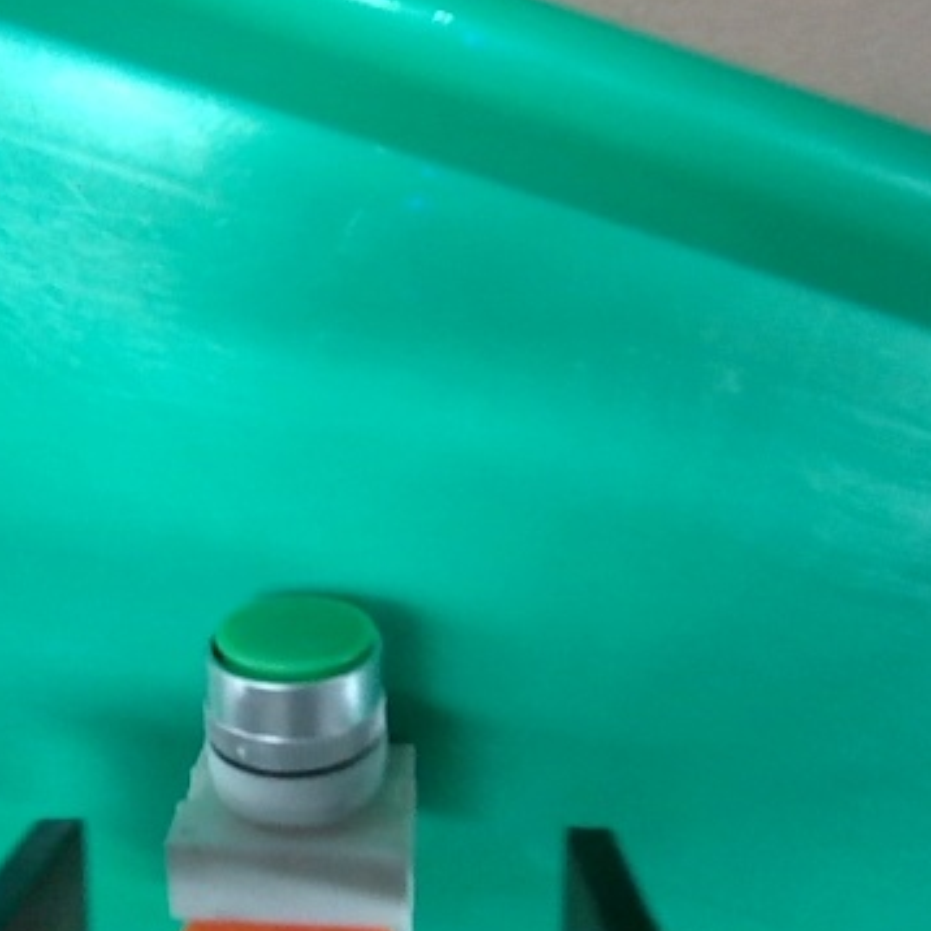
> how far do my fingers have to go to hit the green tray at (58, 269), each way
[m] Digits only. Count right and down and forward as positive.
-0.039, -0.101, -0.006
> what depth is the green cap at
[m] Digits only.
0.154
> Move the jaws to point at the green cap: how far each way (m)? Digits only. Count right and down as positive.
-0.006, -0.045
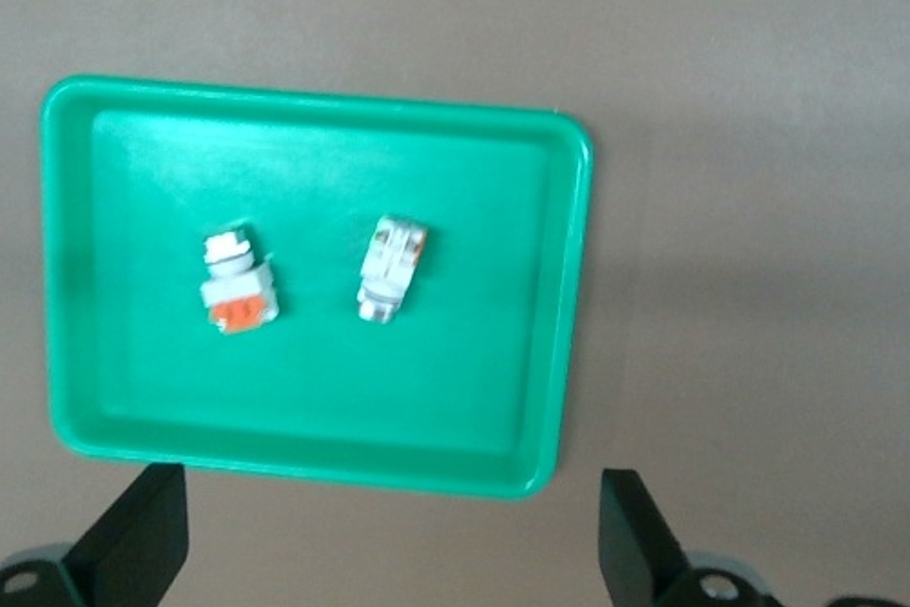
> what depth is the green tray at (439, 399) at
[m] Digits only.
0.479
